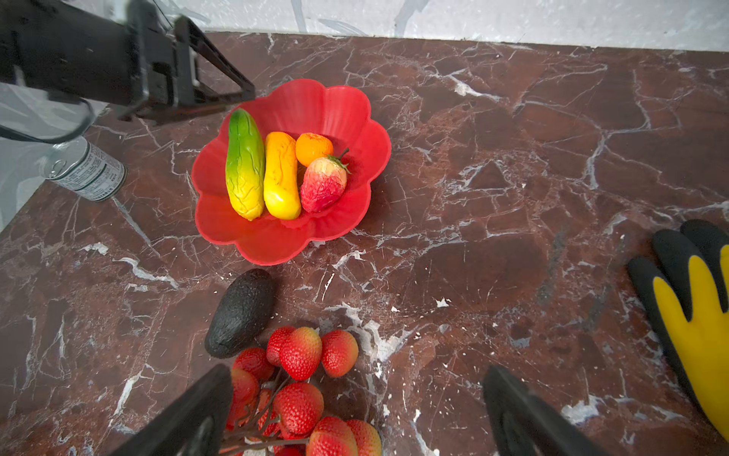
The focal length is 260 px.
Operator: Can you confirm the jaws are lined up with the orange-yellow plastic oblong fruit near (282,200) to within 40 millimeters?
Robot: No
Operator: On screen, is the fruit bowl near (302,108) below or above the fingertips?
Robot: Above
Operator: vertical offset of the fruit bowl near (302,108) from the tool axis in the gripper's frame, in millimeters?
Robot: 66 millimeters up
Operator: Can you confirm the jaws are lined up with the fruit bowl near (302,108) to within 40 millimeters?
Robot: No
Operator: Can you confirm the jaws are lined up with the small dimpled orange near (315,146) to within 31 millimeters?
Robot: No
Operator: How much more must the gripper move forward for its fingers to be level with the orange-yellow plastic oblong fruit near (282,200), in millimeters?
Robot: About 231 millimeters
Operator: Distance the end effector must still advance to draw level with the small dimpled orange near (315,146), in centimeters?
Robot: About 27.5 centimeters
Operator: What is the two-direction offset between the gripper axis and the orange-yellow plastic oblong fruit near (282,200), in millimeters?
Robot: 85 millimeters to the left, then 23 millimeters down
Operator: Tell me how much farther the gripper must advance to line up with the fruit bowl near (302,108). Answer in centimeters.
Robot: About 35.0 centimeters
